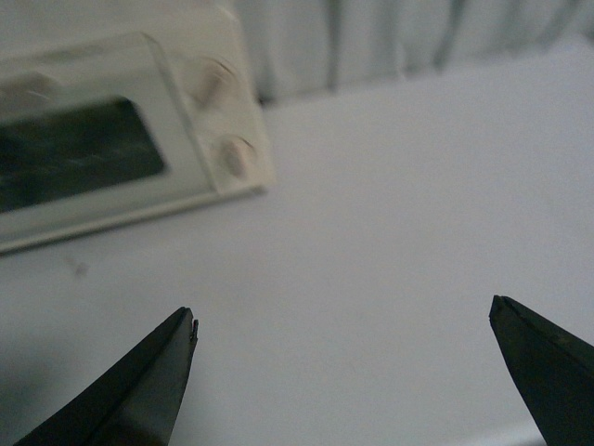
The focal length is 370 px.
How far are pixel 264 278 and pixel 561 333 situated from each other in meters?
0.32

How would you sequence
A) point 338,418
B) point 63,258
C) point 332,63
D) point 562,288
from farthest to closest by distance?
1. point 332,63
2. point 63,258
3. point 562,288
4. point 338,418

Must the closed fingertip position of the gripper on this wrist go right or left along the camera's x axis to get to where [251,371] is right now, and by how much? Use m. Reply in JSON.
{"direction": "left", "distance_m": 0.047}

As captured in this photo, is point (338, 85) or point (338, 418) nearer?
point (338, 418)

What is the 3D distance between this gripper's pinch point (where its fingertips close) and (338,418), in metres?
0.21

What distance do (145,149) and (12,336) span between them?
0.23 meters

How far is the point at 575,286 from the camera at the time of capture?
33.1cm

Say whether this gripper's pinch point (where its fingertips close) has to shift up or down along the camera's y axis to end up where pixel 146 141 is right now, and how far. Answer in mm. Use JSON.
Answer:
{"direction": "up", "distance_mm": 99}

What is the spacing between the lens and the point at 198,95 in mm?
298

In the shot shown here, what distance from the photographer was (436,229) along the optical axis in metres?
0.40

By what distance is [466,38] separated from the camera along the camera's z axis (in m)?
0.51

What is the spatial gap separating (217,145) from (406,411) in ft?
0.88

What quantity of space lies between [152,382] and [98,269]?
14.80 inches

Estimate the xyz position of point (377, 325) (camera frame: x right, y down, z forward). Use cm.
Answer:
(7.1, 8.7, 32.8)

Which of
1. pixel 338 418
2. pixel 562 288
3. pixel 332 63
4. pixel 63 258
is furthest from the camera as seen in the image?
pixel 332 63

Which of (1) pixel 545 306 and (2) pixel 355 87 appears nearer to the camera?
(1) pixel 545 306

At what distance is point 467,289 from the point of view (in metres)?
0.35

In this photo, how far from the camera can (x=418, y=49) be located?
0.51 meters

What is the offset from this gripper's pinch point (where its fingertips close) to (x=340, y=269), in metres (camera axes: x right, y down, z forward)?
(0.036, 0.021, 0.280)

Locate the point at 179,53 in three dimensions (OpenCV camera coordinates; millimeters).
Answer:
(-91, -134, 283)

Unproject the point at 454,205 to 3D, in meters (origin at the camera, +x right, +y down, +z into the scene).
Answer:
(0.180, -0.025, 0.424)

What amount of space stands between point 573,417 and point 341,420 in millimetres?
225

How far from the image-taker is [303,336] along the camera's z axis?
1.076ft

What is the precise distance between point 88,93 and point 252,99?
0.410 feet

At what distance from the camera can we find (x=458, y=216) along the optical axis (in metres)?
0.41

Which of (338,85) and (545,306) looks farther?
(338,85)

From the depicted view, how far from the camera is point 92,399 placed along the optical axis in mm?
68
